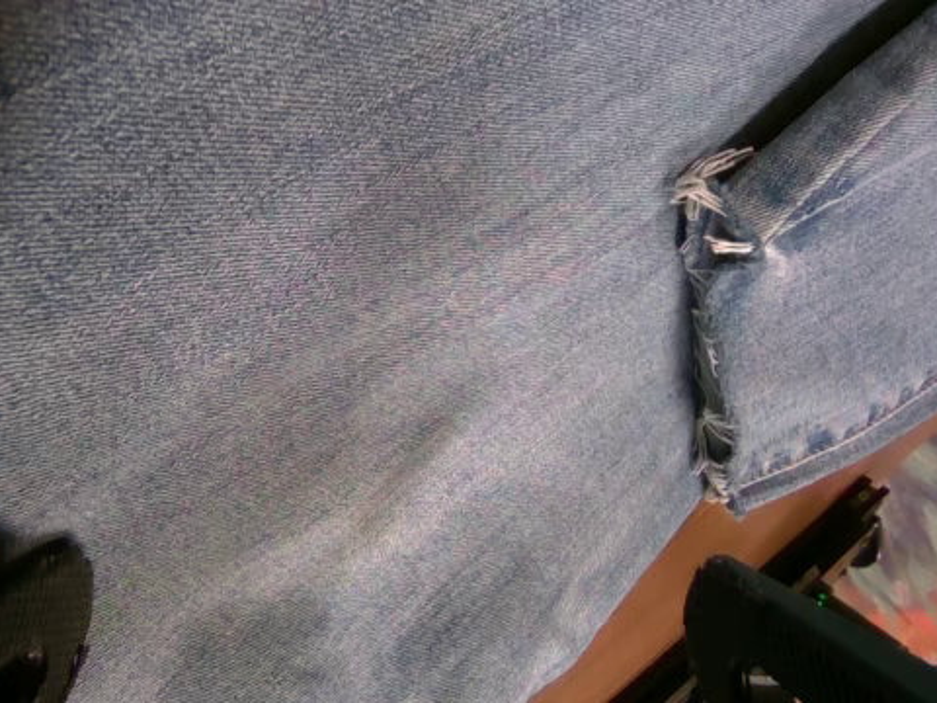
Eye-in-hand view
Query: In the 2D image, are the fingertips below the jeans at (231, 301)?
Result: yes
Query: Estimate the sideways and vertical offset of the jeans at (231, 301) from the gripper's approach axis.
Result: 2 centimetres left, then 4 centimetres up
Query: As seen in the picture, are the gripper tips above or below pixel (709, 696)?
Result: above
